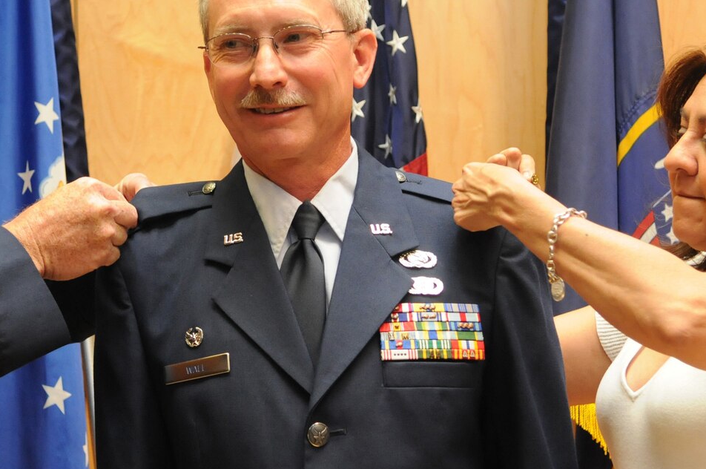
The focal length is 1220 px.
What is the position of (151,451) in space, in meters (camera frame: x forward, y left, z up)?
(1.78, 0.30, -0.32)

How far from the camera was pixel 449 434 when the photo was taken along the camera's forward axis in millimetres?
1772

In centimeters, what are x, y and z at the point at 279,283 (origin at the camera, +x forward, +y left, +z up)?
(182, 11, -7)

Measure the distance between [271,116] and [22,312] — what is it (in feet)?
1.59

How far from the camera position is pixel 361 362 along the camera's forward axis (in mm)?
1772

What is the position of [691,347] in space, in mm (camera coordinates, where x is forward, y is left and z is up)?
(1750, -472, -159)

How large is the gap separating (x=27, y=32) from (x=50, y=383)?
3.14ft

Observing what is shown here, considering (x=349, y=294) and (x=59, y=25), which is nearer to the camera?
(x=349, y=294)

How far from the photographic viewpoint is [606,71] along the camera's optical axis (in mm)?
3258

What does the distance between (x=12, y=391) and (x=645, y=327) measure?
1836mm

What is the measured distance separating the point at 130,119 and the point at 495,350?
190 cm

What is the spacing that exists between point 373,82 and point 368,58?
126cm

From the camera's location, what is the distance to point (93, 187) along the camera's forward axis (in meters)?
1.89

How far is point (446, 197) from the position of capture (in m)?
2.00

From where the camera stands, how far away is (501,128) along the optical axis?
350cm

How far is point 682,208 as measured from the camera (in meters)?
2.05

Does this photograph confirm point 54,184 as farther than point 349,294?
Yes

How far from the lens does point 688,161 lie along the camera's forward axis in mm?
2020

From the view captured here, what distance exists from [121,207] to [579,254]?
70 centimetres

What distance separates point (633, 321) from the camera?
5.87ft
